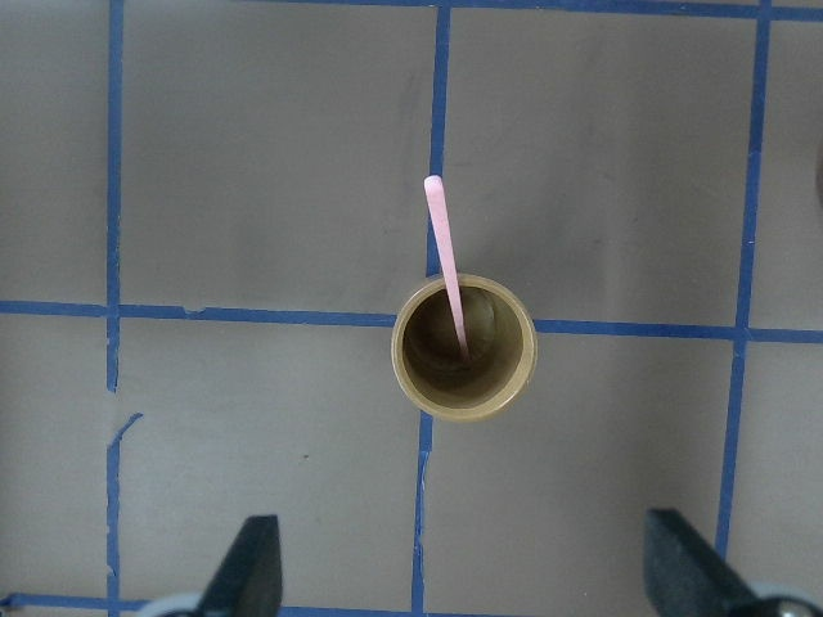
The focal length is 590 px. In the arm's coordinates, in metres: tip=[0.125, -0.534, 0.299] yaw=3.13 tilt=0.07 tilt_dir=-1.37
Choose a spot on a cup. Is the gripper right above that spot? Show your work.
Cup: at (450, 388)
Where the gripper would land: (441, 404)
Offset right in the picture ≈ 0.008 m
Offset up in the picture ≈ 0.000 m
Picture right, in the arm's axes = (cos(yaw), sin(yaw)) = (cos(3.13), sin(3.13)) = (-1.000, 0.012)
Picture up, in the arm's axes = (-sin(yaw), cos(yaw)) = (-0.012, -1.000)
Move = offset right × picture right + offset up × picture up = 0.008 × (-1.000, 0.012) + 0.000 × (-0.012, -1.000) = (-0.008, 0.000) m
Goal = tip + move = (0.125, -0.534) + (-0.008, 0.000) = (0.117, -0.534) m
Length of the move = √((-0.008)² + 0.000²) = 0.008 m
Lined up (within 0.02 m)? 0.008 < 0.02, so yes
